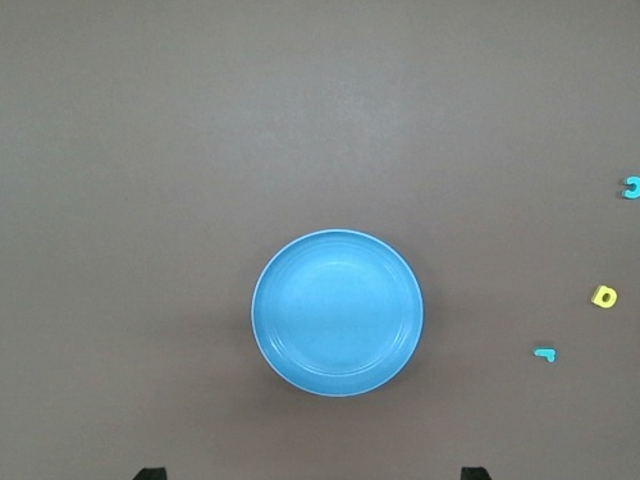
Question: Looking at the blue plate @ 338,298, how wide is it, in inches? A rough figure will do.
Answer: That'd be about 8 inches.

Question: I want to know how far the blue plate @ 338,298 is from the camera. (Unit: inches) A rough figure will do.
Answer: Roughly 23 inches.

